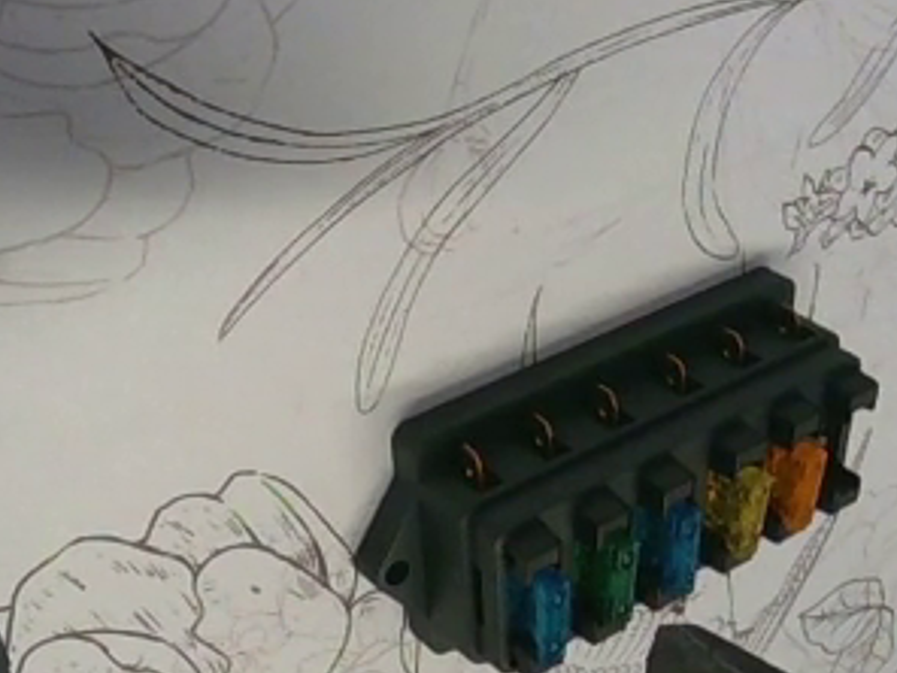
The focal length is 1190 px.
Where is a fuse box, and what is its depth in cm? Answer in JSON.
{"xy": [568, 495], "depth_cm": 20.6}
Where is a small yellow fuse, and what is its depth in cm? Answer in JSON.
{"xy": [737, 498], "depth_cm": 21.9}
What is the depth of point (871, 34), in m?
0.228
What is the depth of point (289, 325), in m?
0.190
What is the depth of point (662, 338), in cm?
22.9
